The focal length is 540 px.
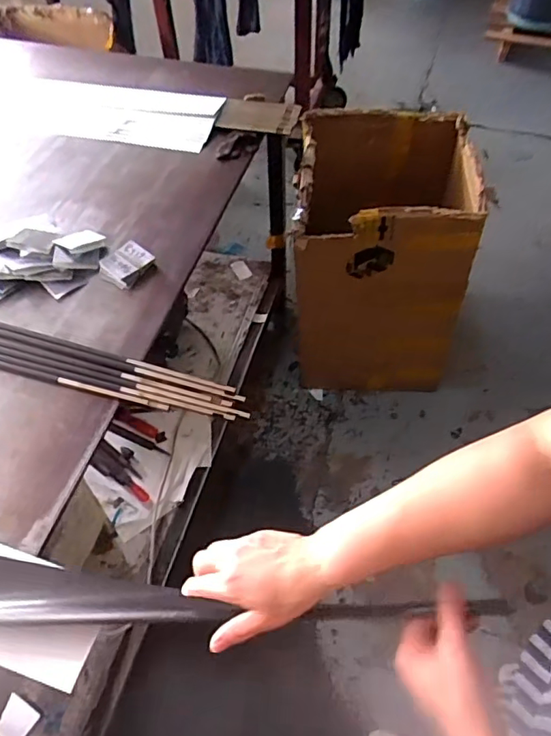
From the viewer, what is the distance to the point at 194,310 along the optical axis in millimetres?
1679

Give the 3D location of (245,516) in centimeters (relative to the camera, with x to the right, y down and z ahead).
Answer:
(-7.7, 37.9, 137.5)

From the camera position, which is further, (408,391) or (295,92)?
(295,92)

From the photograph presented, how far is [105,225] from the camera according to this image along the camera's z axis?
95.0cm

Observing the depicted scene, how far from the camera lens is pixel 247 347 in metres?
1.618

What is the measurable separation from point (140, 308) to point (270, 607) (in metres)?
0.533

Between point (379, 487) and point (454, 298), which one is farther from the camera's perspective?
point (379, 487)

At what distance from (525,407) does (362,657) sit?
3.026ft

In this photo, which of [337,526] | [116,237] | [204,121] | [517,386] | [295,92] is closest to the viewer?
[337,526]

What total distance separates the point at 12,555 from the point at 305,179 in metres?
1.077

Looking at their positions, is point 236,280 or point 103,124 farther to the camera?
point 236,280

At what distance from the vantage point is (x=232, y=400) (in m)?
0.735

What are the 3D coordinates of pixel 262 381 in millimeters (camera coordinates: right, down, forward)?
(-42, 45, 1718)

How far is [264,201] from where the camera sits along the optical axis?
2.400 m

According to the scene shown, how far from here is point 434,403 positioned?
168.7 centimetres

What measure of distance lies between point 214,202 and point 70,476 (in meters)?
0.555

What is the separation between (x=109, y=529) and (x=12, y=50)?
1.308 metres

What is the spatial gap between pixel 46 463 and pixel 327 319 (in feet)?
2.978

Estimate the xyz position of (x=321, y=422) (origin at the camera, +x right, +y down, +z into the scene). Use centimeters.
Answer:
(14.1, 16.8, 164.6)

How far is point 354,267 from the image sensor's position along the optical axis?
1290 mm

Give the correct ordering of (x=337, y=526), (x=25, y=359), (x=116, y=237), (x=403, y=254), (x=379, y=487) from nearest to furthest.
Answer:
(x=337, y=526), (x=25, y=359), (x=116, y=237), (x=403, y=254), (x=379, y=487)

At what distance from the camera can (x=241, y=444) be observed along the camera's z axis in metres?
1.593

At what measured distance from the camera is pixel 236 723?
1.172 metres
